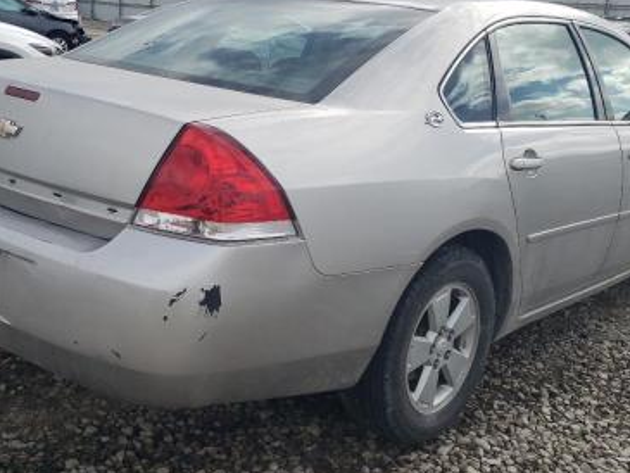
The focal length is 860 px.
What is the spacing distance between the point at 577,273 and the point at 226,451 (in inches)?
66.9

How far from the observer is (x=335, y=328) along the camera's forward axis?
2513 millimetres

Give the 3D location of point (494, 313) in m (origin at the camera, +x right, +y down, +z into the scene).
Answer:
(0.65, 0.28, 3.17)

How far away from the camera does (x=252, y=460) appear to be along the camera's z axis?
2857mm

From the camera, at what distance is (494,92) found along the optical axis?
317 cm

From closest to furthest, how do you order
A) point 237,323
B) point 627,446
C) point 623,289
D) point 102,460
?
point 237,323, point 102,460, point 627,446, point 623,289

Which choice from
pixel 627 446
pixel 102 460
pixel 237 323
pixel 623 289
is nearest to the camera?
pixel 237 323

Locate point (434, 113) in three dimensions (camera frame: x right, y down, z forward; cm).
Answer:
(39, -41, 285)

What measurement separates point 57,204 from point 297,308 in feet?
2.41

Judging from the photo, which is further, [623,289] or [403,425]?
[623,289]

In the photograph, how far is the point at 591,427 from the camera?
11.0ft

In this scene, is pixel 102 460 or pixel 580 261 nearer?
pixel 102 460

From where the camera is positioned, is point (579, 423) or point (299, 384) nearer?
point (299, 384)

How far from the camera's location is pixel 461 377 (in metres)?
3.11

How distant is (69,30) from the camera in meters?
18.8

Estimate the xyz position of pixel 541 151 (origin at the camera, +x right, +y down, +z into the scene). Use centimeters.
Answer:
(85, -32, 326)

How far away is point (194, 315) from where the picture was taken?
2.20 m

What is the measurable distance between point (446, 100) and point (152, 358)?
1346 mm

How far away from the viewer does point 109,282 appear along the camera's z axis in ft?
7.31

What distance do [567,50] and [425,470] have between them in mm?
1933

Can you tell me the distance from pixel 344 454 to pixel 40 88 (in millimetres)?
1541

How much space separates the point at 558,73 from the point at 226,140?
188cm

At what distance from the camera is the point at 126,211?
230 centimetres
